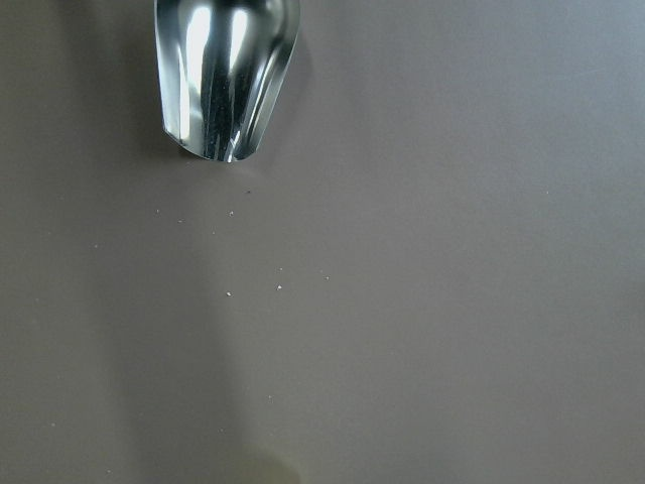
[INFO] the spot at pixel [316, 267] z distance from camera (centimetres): 36.0
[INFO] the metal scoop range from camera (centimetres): 32.3
